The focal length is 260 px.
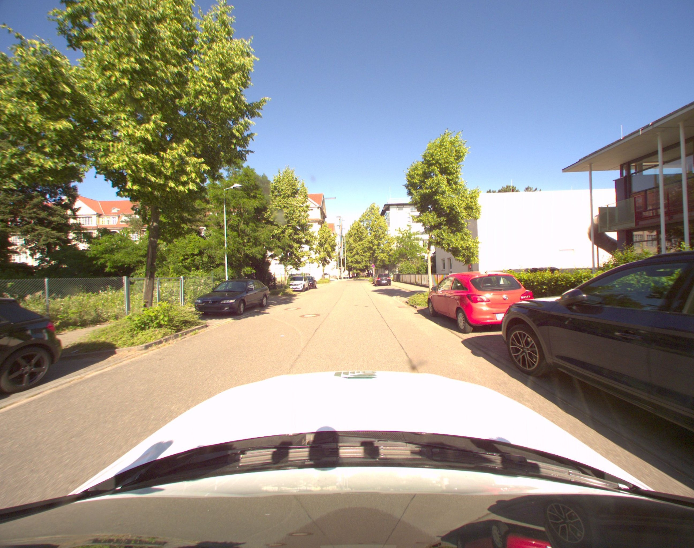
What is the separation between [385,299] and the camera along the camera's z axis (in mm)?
14495

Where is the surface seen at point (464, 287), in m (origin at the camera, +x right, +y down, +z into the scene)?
(2.81, 0.38, 6.47)

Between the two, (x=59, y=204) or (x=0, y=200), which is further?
(x=59, y=204)

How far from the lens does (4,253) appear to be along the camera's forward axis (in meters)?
21.5

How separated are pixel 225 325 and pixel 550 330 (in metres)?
8.51

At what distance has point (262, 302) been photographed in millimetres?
12903

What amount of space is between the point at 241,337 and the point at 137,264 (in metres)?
16.3

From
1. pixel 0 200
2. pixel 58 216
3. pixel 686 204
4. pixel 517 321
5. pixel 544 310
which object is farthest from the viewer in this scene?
pixel 58 216

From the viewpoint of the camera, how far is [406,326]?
732 centimetres

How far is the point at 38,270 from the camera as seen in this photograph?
22722 mm

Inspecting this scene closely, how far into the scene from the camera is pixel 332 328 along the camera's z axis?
23.7 ft

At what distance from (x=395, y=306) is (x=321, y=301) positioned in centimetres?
475

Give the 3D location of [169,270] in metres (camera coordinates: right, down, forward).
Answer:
(-11.91, -0.11, 17.01)

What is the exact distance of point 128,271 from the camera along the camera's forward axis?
18729 mm

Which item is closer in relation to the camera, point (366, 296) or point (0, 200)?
point (366, 296)

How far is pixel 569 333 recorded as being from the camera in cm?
299

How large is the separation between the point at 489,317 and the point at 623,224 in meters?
12.7

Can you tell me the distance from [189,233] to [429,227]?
32.6 ft

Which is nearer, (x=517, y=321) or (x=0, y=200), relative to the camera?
(x=517, y=321)

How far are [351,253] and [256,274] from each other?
44.6m

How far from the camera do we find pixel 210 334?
7.16 meters

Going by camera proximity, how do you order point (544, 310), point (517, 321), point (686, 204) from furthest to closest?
1. point (686, 204)
2. point (517, 321)
3. point (544, 310)

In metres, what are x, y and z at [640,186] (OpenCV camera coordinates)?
(15.17, -4.48, 13.67)
